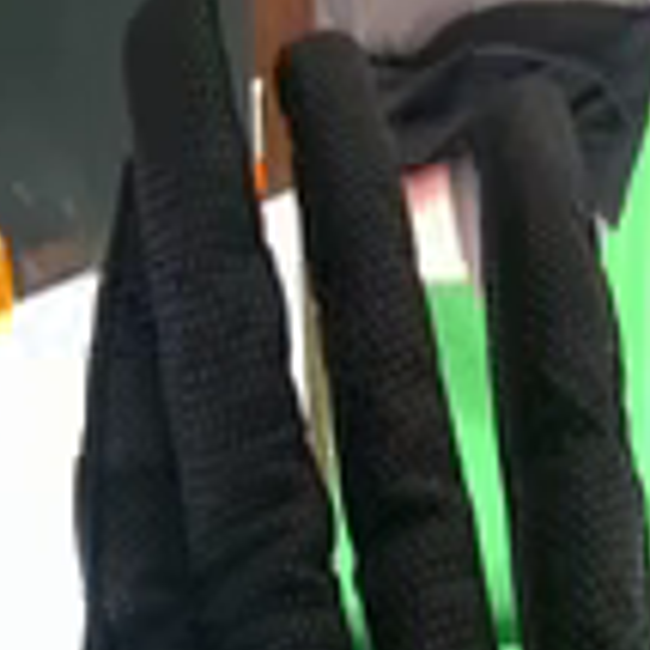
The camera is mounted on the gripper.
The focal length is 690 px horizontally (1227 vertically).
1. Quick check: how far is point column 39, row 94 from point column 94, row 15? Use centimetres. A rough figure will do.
roughly 3 cm
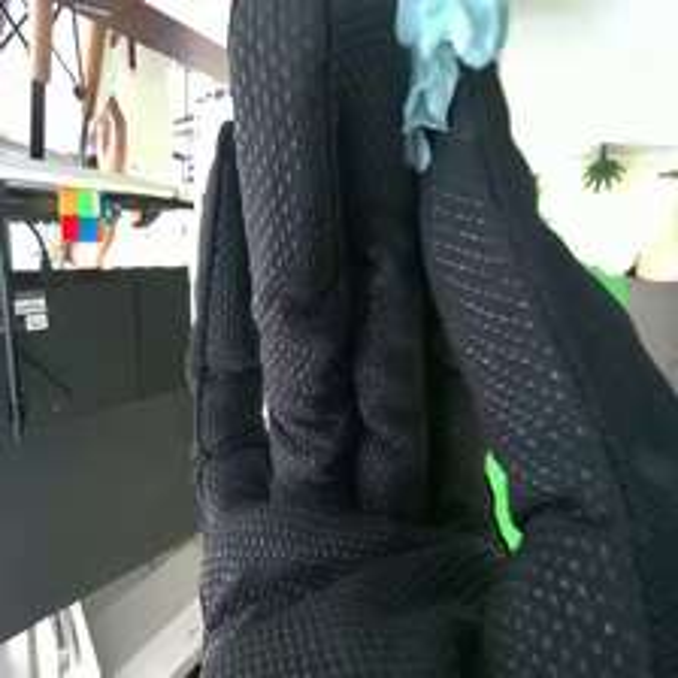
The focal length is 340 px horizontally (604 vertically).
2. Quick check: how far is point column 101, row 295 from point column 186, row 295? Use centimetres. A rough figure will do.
roughly 16 cm
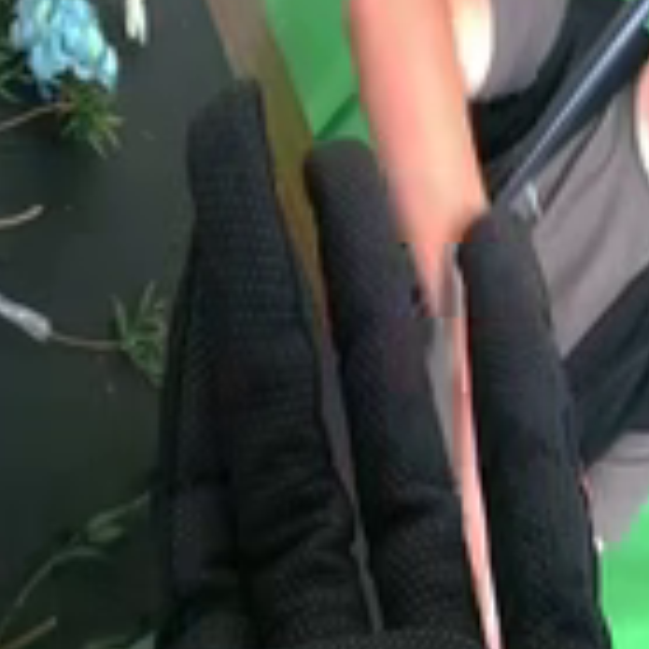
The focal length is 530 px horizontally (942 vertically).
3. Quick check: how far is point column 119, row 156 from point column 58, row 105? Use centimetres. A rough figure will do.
roughly 4 cm
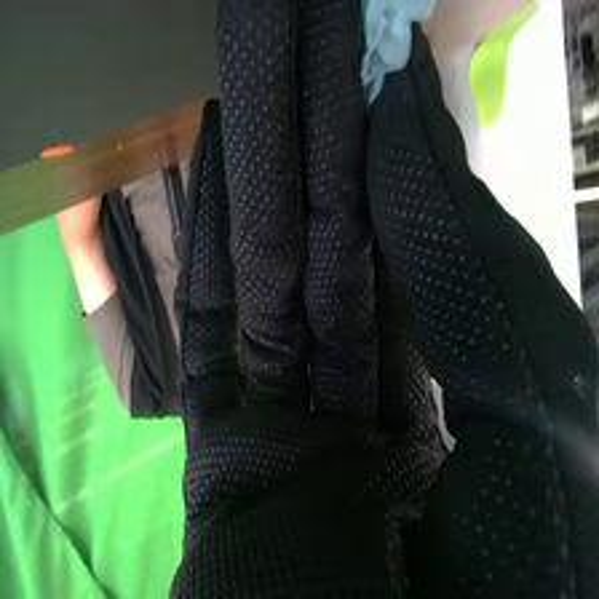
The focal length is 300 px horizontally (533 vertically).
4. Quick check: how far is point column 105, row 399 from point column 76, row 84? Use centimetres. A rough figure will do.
roughly 125 cm
